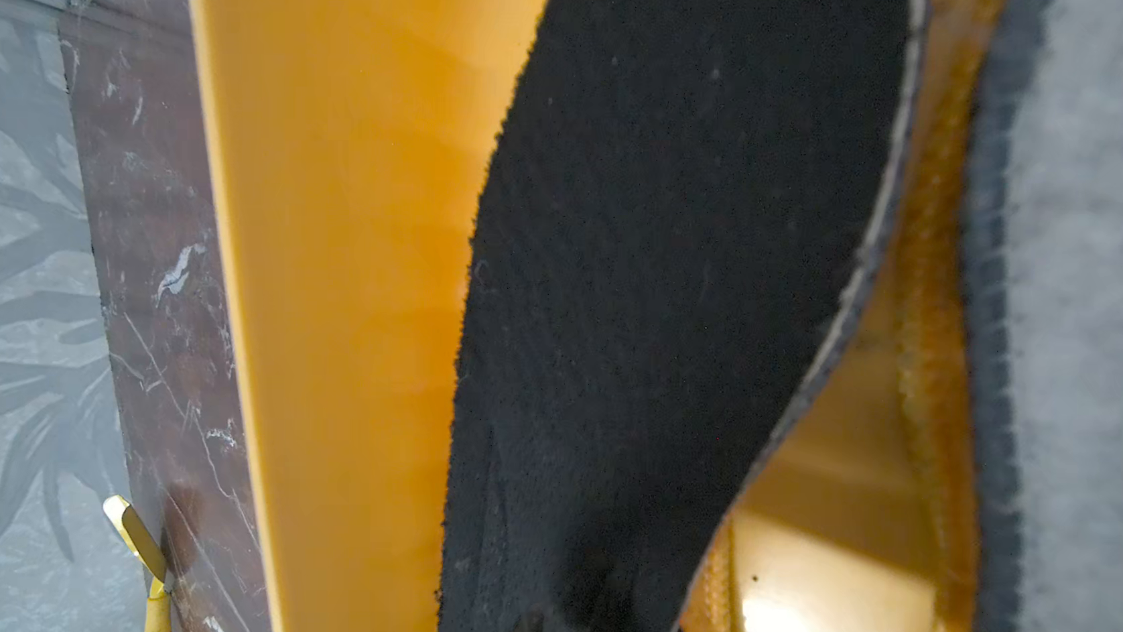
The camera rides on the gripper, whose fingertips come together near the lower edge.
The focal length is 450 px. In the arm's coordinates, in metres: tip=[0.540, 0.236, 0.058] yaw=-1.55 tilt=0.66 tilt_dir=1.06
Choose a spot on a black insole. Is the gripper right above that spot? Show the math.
Black insole: at (689, 162)
Spot straight below the gripper: (597, 627)
Error right in the image ≈ 0.017 m
Error up in the image ≈ 0.086 m
Image right, in the arm's axes = (cos(yaw), sin(yaw)) = (cos(-1.55), sin(-1.55)) = (0.021, -1.000)
Image up, in the arm's axes = (-sin(yaw), cos(yaw)) = (1.000, 0.021)
Move = error right · image right + error up · image up = 0.017 · (0.021, -1.000) + 0.086 · (1.000, 0.021) = (0.086, -0.015) m
Goal = tip + move = (0.540, 0.236) + (0.086, -0.015) = (0.626, 0.221) m
Distance to move = √(0.086² + (-0.015)²) = 0.087 m
Lined up (within 0.02 m)? 0.087 ≥ 0.02, so no
